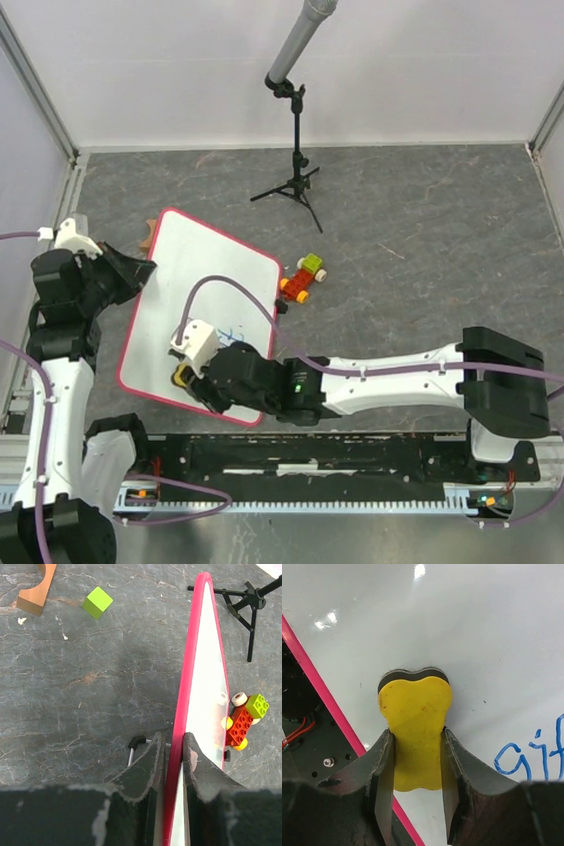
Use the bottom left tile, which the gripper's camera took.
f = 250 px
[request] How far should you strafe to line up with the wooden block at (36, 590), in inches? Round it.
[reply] 6 left
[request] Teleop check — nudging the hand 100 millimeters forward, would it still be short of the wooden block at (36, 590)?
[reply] yes
